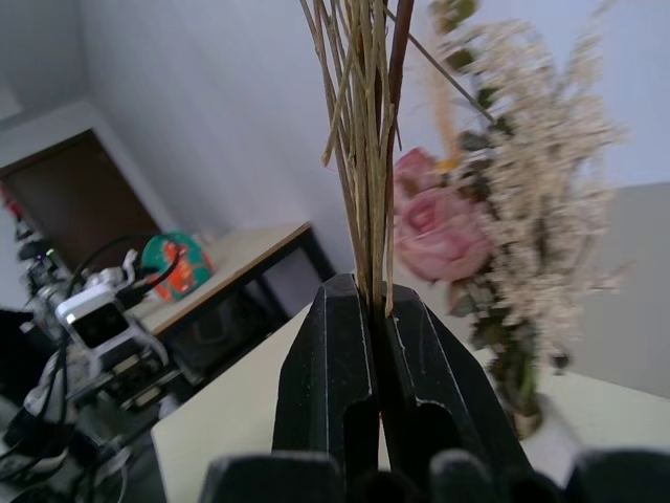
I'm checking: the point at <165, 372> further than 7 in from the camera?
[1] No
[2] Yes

2

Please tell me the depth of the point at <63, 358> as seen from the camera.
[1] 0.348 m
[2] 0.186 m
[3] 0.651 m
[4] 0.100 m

1

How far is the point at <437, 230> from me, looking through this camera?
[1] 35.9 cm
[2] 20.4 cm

2

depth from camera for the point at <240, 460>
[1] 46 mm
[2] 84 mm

1

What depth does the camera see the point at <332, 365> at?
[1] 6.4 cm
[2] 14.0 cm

1

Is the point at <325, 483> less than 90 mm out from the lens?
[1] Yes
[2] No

1

